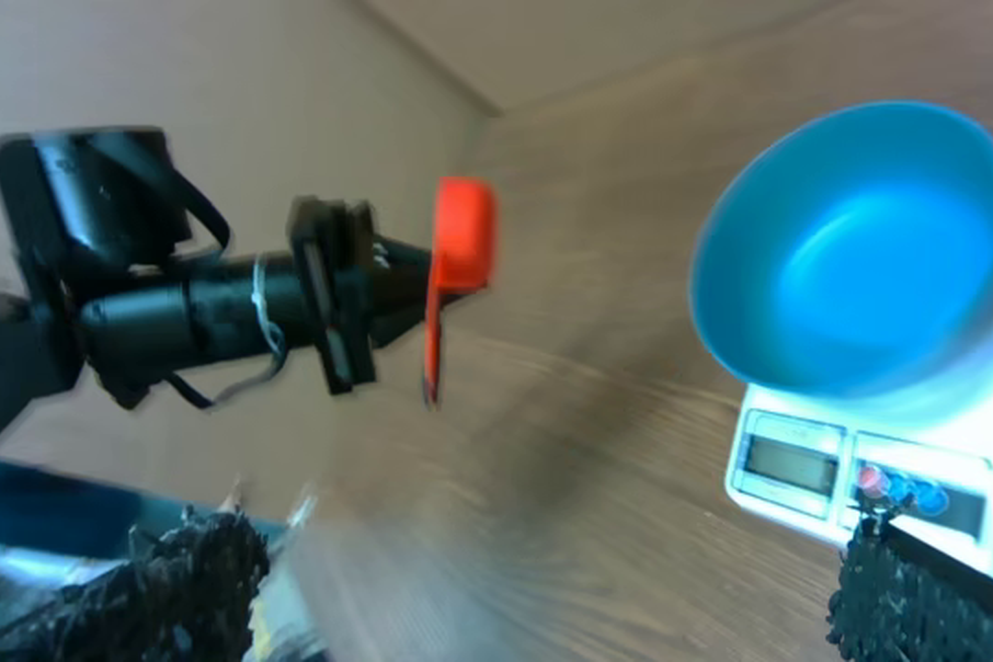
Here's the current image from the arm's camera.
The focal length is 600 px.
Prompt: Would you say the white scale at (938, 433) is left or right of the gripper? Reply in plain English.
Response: Right, that's it.

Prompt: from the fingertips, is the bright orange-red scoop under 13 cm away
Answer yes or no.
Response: no

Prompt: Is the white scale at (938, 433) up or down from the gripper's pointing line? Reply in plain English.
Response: You'd move down.

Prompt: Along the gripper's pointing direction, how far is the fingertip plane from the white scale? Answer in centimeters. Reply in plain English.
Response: 19 cm along the approach axis.

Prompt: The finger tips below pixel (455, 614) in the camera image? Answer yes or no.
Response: No.

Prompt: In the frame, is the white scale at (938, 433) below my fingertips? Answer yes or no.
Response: No.

